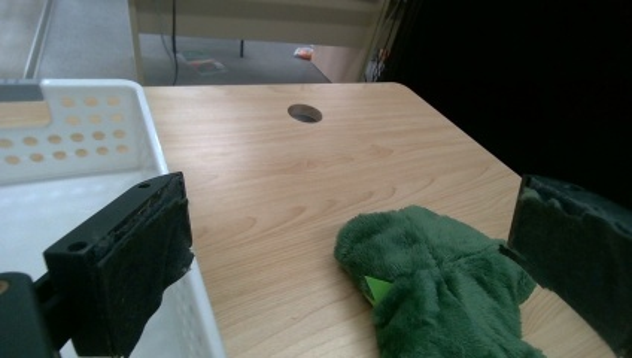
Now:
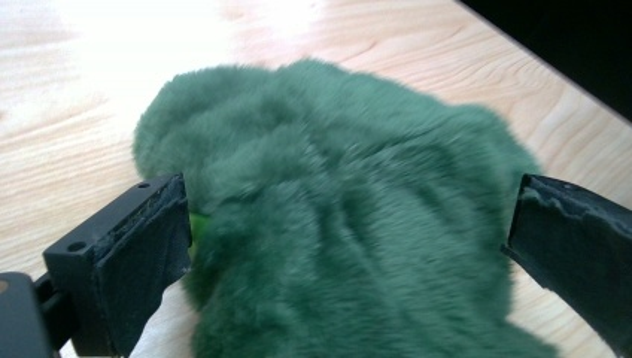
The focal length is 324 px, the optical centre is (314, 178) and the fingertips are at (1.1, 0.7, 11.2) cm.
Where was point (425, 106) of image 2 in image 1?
[477, 238]
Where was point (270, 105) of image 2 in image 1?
[409, 234]
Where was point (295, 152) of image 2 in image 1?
[425, 257]
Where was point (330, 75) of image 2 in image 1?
[429, 218]
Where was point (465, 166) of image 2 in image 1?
[497, 267]
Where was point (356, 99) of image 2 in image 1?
[445, 232]
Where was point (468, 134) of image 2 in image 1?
[497, 254]
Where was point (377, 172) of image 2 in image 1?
[459, 268]
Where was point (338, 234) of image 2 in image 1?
[445, 292]
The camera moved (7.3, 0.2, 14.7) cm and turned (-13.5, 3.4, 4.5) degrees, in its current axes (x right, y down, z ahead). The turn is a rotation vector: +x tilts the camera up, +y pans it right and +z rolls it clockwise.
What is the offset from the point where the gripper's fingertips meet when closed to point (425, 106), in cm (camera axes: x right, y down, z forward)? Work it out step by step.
Same point in image 1: (477, 238)
Lens distortion: small
Without the rotation = (477, 238) rotated by (13.5, -3.4, -4.5) degrees = (453, 149)
Parallax in y = 149 - 106 = 43 px
Pixels from centre = 149 - 178 = -29 px
Depth = (focal length × move down - pixels from centre × move ahead) / parallax = (324 × 0.2 - (-29) × 14.7) / 43 = (64.8 - (-426.3)) / 43 = 491.1 / 43 = 11.4 cm
Right of the camera = (x - centre x) × depth / focal length = (425 - 314) × 11.4 / 324 = 3.9 cm
Down from the camera = (y - centre y) × depth / focal length = (106 - 178) × 11.4 / 324 = -2.5 cm
Offset = (right, down, depth) - fingertips = (3.9, -2.5, 11.4) - (1.1, 0.7, 11.2) = (2.8, -3.2, 0.2) cm
Is that point where the fingertips would close? no
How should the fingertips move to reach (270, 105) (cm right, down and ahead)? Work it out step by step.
Same point in image 1: (409, 234)
Lens distortion: small
Without the rotation = (409, 234) rotated by (13.5, -3.4, -4.5) degrees = (389, 150)
Parallax in x = 389 - 270 = 119 px
Pixels from centre = 389 - 314 = 75 px
Depth = (focal length × move right - pixels from centre × move ahead) / parallax = (324 × 7.3 - 75 × 14.7) / 119 = (2365.2 - 1102.5) / 119 = 1262.7 / 119 = 10.6 cm
Right of the camera = (x - centre x) × depth / focal length = (270 - 314) × 10.6 / 324 = -1.4 cm
Down from the camera = (y - centre y) × depth / focal length = (105 - 178) × 10.6 / 324 = -2.4 cm
Offset = (right, down, depth) - fingertips = (-1.4, -2.4, 10.6) - (1.1, 0.7, 11.2) = (-2.5, -3.1, -0.6) cm
Is that point where the fingertips would close? no
